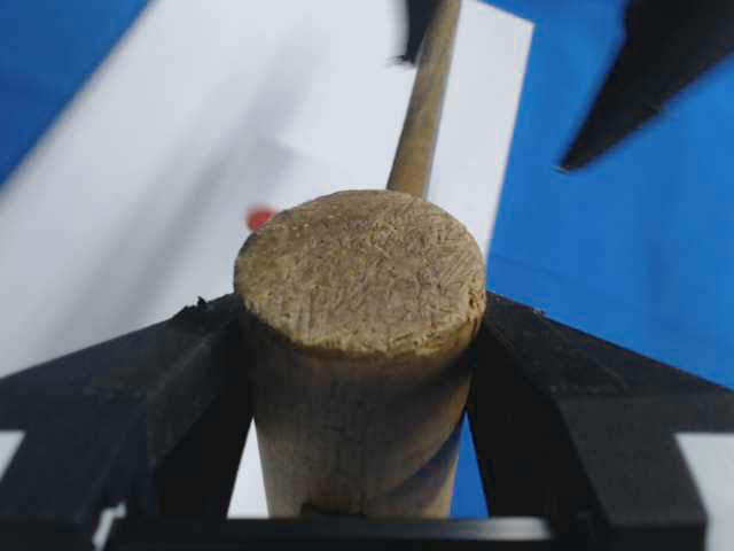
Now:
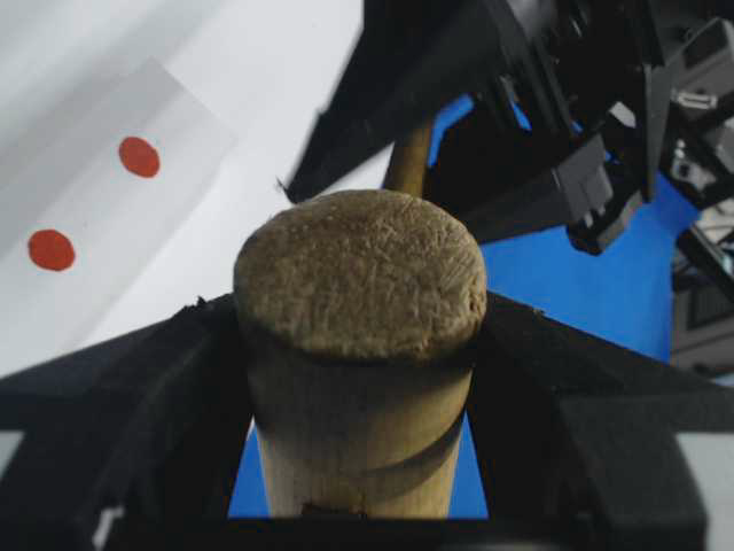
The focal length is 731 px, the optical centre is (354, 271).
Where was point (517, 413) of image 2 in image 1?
on the gripper
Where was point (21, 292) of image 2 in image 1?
hidden
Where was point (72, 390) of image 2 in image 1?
on the gripper
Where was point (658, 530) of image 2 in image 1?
on the gripper
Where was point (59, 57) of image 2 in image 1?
[172, 152]
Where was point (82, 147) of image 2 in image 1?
[211, 225]
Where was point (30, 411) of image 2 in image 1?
on the gripper
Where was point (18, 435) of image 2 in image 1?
on the gripper
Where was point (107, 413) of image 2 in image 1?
on the gripper
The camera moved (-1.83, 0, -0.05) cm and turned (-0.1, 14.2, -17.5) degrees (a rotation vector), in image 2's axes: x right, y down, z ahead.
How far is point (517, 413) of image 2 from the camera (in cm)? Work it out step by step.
Match in image 1: it moves with the camera, so can't triangulate
Estimated depth ≈ 10.3 cm
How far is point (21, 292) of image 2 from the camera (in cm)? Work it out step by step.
Match in image 1: hidden, so can't triangulate
Estimated depth ≈ 26.0 cm
